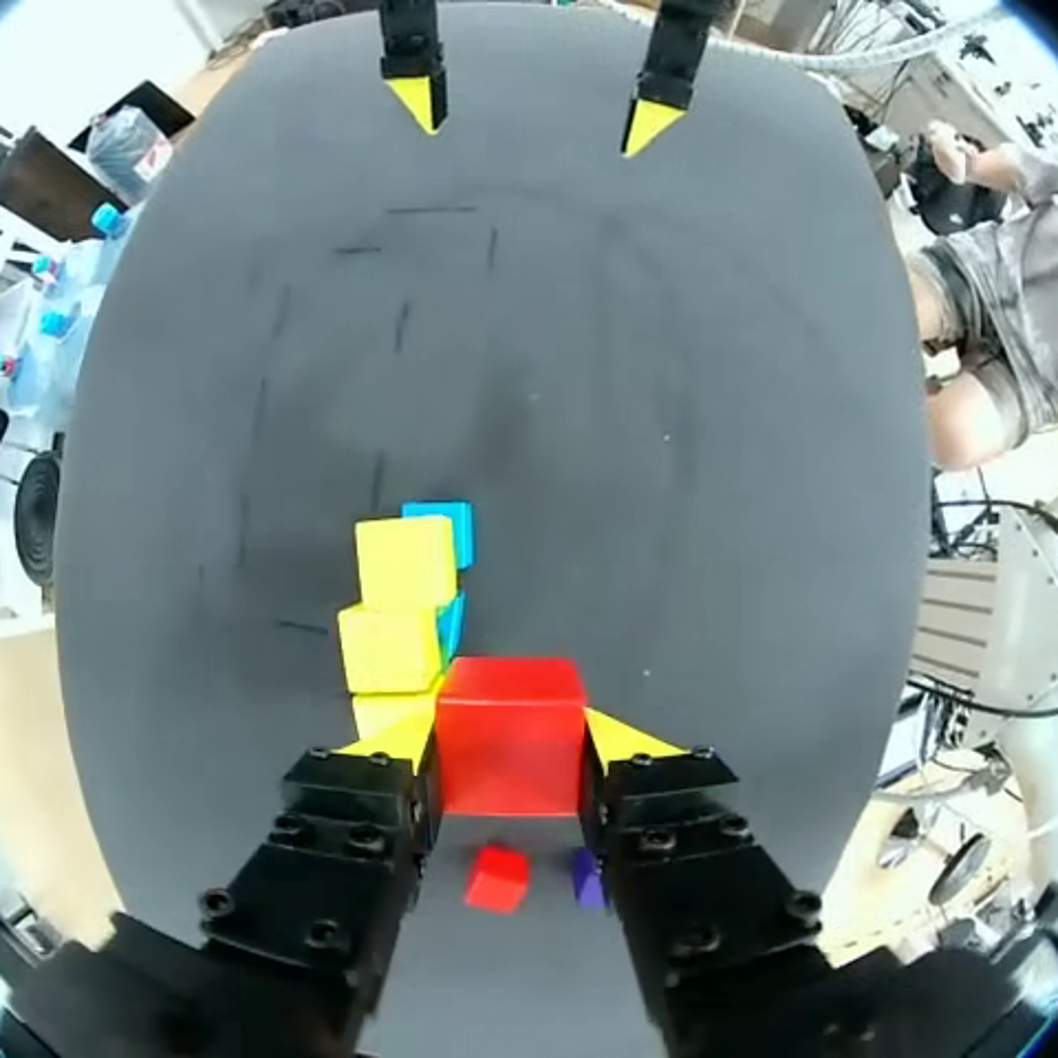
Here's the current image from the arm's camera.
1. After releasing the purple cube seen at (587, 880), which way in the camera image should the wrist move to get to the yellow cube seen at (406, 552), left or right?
left
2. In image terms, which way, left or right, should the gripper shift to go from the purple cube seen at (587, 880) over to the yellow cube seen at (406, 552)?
left
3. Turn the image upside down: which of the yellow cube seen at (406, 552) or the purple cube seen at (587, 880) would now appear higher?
the purple cube
